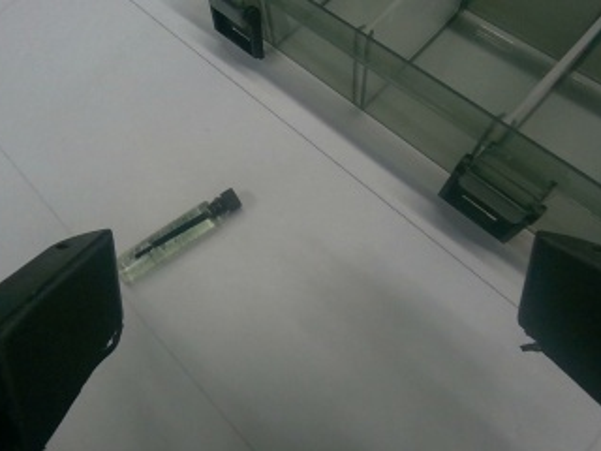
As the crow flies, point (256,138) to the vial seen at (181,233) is 0.049 m.
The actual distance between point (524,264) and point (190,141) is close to 0.132 m.
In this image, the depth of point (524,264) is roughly 0.140 m.
